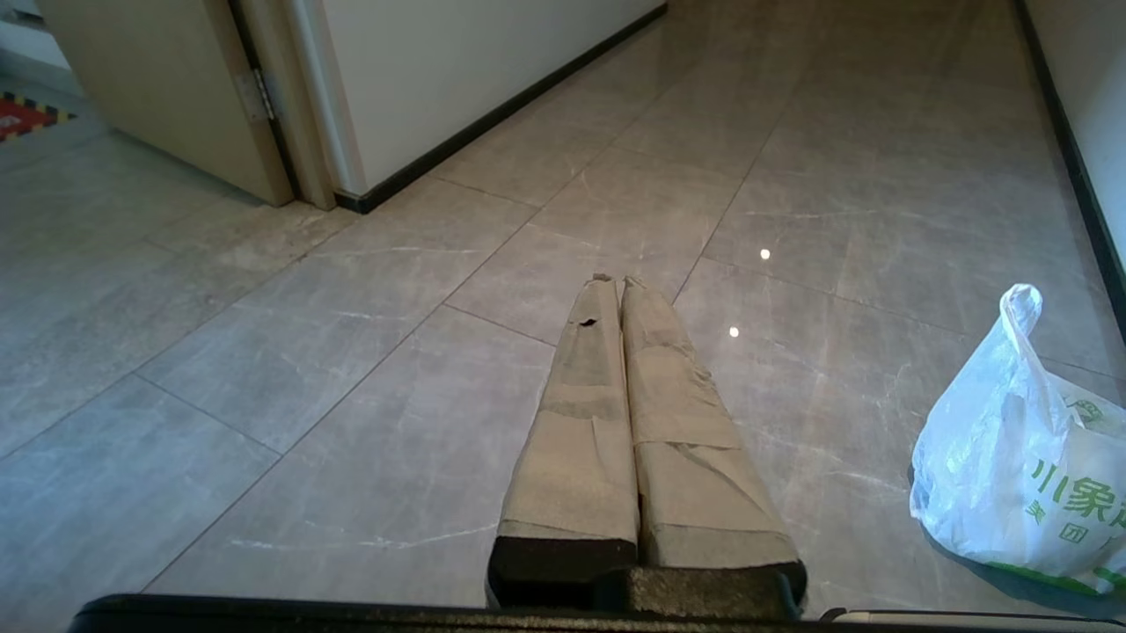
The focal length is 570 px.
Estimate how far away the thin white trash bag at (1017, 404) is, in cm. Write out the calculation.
True size ≈ 36.3 cm
Endpoints: (1017, 285), (1017, 571)
Apparent size = 571 - 285 = 286 px
Distance = focal length · true size / apparent size = 570 · 36.3 / 286 = 72.3 cm
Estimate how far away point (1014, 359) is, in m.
0.69
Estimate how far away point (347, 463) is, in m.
0.87
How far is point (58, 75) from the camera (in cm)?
193.4
